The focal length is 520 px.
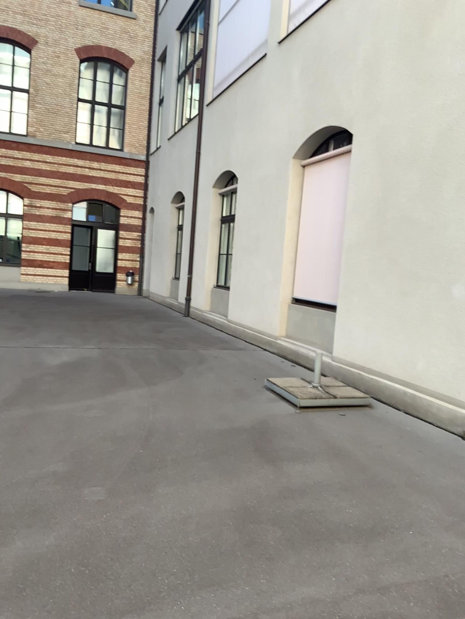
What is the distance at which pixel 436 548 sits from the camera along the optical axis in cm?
272

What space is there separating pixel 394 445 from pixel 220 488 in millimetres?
1765

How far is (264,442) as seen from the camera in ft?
13.7

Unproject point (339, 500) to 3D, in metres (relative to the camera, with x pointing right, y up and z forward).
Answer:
(0.65, -1.19, 3.21)

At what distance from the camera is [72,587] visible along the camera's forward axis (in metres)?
2.23

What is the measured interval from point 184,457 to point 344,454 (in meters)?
1.24

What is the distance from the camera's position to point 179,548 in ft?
8.39

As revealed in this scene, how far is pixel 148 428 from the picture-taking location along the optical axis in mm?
4328

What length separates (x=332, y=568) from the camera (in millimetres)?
2477

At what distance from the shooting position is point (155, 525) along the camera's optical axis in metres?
2.77

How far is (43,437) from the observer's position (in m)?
3.97

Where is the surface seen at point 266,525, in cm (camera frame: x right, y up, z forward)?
(18, -119, 285)

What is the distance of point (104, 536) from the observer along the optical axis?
8.62ft

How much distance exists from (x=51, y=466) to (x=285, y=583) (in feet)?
6.05

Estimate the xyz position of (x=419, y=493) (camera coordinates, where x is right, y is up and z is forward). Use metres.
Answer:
(1.21, -1.21, 3.39)
